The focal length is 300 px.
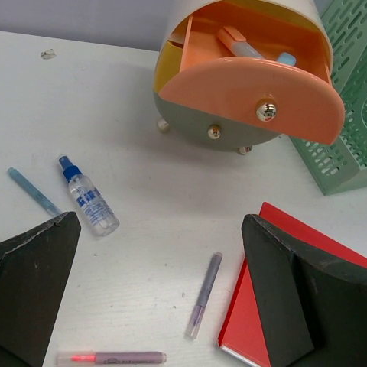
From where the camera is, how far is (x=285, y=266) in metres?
0.095

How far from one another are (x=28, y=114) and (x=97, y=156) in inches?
5.22

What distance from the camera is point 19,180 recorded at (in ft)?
1.310

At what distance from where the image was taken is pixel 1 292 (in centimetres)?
8.2

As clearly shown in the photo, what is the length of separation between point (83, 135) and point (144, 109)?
12.5 cm

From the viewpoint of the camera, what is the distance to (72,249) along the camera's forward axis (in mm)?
142

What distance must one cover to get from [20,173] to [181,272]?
0.261 meters

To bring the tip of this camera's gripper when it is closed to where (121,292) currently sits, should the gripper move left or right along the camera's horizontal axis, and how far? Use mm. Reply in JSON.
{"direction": "left", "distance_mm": 65}

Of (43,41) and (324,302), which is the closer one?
(324,302)

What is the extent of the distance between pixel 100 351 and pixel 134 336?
4.1cm

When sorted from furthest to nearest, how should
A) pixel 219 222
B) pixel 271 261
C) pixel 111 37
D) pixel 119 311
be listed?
pixel 111 37 > pixel 219 222 > pixel 119 311 > pixel 271 261

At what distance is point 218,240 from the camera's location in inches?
17.70

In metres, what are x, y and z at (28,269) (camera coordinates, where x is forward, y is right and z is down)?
(0.098, -0.052, 0.029)

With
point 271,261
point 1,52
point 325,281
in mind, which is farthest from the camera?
point 1,52

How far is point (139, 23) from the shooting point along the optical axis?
0.598 meters

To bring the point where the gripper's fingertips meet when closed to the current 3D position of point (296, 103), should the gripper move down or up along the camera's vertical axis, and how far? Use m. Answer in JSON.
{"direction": "up", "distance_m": 0.101}

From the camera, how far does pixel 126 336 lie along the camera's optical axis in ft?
1.138

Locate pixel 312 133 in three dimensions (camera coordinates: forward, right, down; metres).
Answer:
(0.354, 0.150, -0.058)

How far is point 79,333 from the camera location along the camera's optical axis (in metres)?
0.334

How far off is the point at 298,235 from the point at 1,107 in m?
0.516

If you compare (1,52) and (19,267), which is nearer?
(19,267)

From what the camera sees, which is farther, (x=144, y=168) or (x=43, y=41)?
(x=43, y=41)

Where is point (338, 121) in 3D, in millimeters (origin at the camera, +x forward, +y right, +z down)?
(336, 170, -68)

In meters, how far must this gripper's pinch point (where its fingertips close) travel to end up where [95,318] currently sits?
0.260

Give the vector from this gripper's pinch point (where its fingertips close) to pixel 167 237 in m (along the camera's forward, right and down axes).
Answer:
(0.278, -0.010, 0.060)

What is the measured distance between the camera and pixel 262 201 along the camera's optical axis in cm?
51.3

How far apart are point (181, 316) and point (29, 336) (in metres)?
0.307
